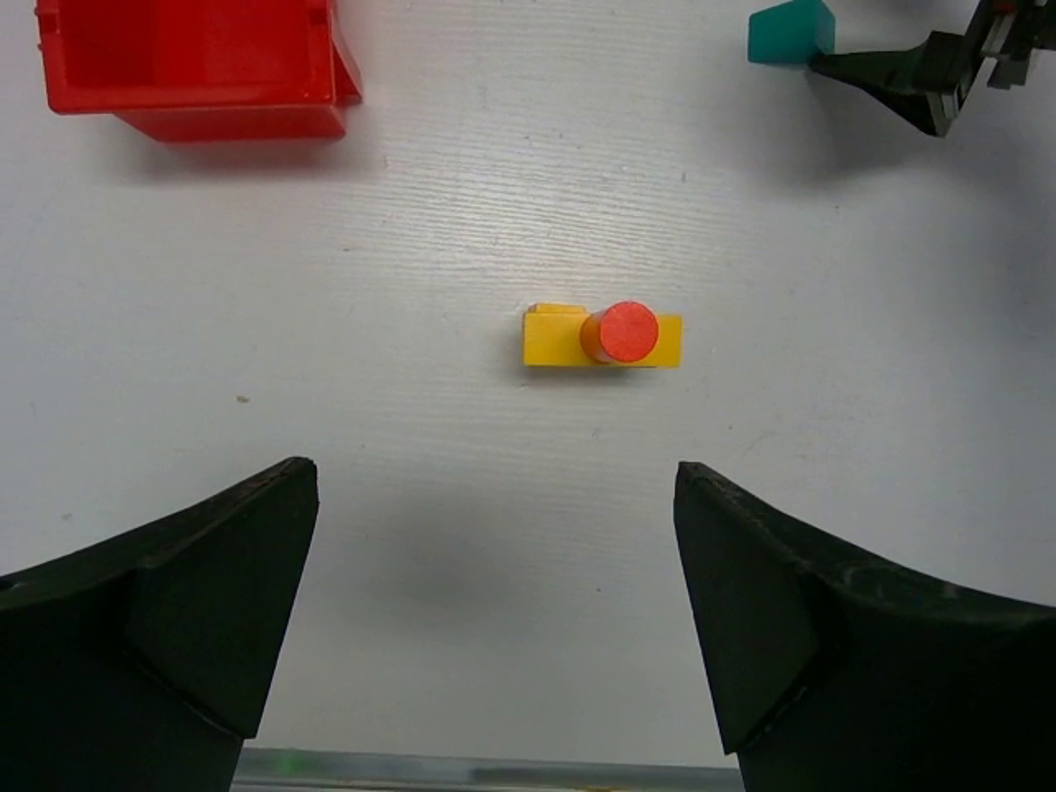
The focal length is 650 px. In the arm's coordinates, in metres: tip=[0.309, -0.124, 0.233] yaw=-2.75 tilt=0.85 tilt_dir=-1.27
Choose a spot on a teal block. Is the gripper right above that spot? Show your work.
Teal block: pixel (794, 32)
Going straight down, the gripper lands at: (472, 415)
Error right in the picture ~ 0.171 m
Error up in the picture ~ 0.206 m
Picture right, in the arm's axes = (cos(yaw), sin(yaw)) = (cos(-2.75), sin(-2.75)) = (-0.924, -0.382)
Picture up, in the arm's axes = (-sin(yaw), cos(yaw)) = (0.382, -0.924)
Move = error right * picture right + error up * picture up = 0.171 * (-0.924, -0.382) + 0.206 * (0.382, -0.924) = (-0.079, -0.256) m
New position = tip + move = (0.309, -0.124) + (-0.079, -0.256) = (0.230, -0.380) m
Length of the move = sqrt((-0.079)**2 + (-0.256)**2) = 0.268 m
Lined up (within 0.02 m)? 0.268 >= 0.02, so no
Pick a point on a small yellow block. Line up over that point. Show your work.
Small yellow block: pixel (551, 325)
Going straight down, the gripper lands at: (472, 415)
Error right in the picture ~ 0.035 m
Error up in the picture ~ 0.046 m
Picture right, in the arm's axes = (cos(yaw), sin(yaw)) = (cos(-2.75), sin(-2.75)) = (-0.924, -0.382)
Picture up, in the arm's axes = (-sin(yaw), cos(yaw)) = (0.382, -0.924)
Move = error right * picture right + error up * picture up = 0.035 * (-0.924, -0.382) + 0.046 * (0.382, -0.924) = (-0.015, -0.056) m
New position = tip + move = (0.309, -0.124) + (-0.015, -0.056) = (0.294, -0.180) m
Length of the move = sqrt((-0.015)**2 + (-0.056)**2) = 0.058 m
Lined up to begin with (within 0.02 m)? 0.058 >= 0.02, so no
